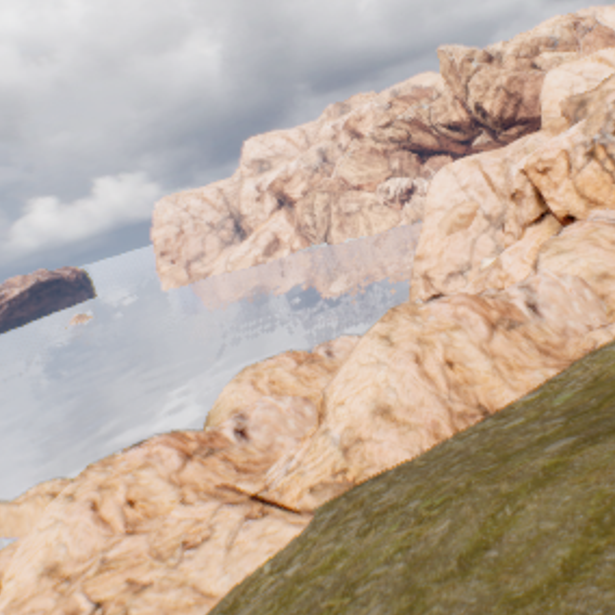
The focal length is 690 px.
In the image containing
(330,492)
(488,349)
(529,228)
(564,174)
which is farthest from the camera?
(529,228)

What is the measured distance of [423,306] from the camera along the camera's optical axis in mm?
35621

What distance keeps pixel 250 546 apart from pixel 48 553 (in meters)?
11.0

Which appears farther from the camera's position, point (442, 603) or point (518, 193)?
point (518, 193)

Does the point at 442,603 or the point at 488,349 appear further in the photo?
the point at 488,349

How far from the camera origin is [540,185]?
232ft

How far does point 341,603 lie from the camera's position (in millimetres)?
17562

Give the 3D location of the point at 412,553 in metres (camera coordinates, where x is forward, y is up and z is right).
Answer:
(17.39, -5.54, 2.59)

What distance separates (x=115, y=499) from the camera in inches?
1334

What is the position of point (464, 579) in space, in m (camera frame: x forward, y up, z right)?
(14.61, -5.18, 3.20)

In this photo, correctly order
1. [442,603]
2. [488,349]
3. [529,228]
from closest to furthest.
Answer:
[442,603], [488,349], [529,228]

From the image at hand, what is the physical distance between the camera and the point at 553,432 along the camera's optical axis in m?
21.0

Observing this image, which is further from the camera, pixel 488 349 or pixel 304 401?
pixel 304 401

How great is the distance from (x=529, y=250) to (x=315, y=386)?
2960cm

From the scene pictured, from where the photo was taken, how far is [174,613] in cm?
2408

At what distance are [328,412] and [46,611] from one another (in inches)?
509

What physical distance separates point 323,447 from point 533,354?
1100 cm

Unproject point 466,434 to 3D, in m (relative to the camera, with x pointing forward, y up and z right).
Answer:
(28.18, -4.74, 6.44)

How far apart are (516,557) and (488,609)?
1496mm

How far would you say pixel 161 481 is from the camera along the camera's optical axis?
34847 millimetres

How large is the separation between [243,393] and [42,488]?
74.0 ft

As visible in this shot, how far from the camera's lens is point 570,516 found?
14179 mm

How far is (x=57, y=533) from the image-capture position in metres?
32.9
